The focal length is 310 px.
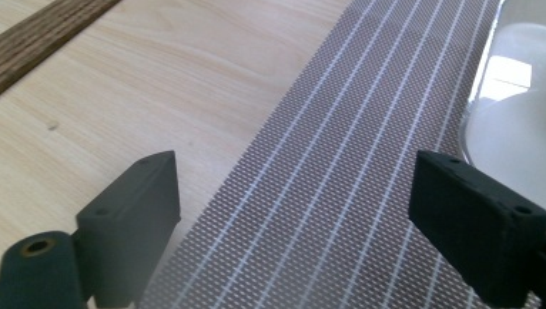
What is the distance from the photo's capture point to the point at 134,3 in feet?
0.670

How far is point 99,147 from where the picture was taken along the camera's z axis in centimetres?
14.6

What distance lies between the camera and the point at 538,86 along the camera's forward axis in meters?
0.161

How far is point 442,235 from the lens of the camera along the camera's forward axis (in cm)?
8.2

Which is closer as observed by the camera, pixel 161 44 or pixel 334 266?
pixel 334 266

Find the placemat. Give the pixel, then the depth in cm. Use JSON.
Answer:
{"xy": [337, 191], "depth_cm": 13.3}

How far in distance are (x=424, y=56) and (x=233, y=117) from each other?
113 millimetres

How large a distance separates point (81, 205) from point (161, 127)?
0.161ft

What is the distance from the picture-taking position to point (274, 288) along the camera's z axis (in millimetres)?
114

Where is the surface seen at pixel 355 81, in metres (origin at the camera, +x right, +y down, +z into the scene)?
(0.044, -0.039, 0.165)

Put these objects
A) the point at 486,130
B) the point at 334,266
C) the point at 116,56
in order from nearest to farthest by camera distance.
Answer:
1. the point at 334,266
2. the point at 486,130
3. the point at 116,56

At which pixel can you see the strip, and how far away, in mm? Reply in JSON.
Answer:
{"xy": [44, 34], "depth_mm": 183}

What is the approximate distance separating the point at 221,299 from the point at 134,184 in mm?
61

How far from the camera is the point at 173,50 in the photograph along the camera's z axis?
18.0cm

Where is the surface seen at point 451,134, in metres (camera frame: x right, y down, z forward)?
(0.085, -0.010, 0.148)

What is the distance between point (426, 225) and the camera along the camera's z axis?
0.089 m

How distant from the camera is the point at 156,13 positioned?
0.652ft

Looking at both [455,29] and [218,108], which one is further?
[455,29]
